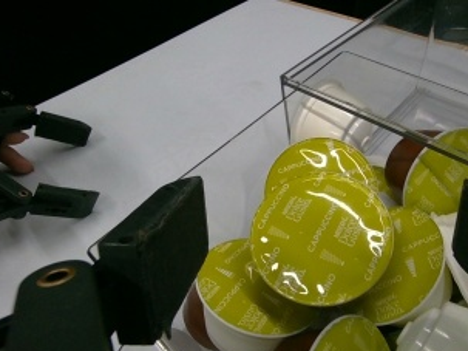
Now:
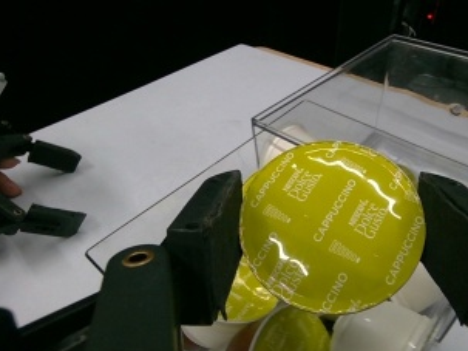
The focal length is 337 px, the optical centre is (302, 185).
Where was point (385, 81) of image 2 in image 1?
[430, 32]
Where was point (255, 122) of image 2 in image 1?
[286, 81]
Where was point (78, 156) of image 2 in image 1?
[88, 129]
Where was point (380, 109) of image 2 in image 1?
[423, 62]
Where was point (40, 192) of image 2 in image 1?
[52, 168]
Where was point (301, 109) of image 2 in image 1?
[340, 61]
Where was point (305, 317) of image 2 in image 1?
[362, 328]
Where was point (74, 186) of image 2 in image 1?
[87, 161]
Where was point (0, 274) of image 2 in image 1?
[15, 258]
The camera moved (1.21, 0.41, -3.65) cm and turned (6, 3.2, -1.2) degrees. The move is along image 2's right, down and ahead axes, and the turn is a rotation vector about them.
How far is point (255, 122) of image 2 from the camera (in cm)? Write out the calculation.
Match in image 1: (286, 81)
Lens distortion: small
With the camera's turn undone = (286, 81) rotated by (-6, -3.2, 1.2) degrees = (269, 118)
Disparity in x = 269 - 255 = 14 px
Pixels from centre = 269 - 302 = -33 px
Depth = (focal length * move right - pixels from centre * move ahead) / disparity = (337 * 1.21 - (-33) * (-3.65)) / 14 = (407.77 - 120.45) / 14 = 287.32 / 14 = 20.5 cm
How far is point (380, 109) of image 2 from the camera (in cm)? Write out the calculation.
Match in image 1: (423, 62)
Lens distortion: small
With the camera's turn undone = (423, 62) rotated by (-6, -3.2, 1.2) degrees = (401, 105)
Disparity in x = 401 - 380 = 21 px
Pixels from centre = 401 - 302 = 99 px
Depth = (focal length * move right - pixels from centre * move ahead) / disparity = (337 * 1.21 - 99 * (-3.65)) / 21 = (407.77 - (-361.35)) / 21 = 769.12 / 21 = 36.6 cm
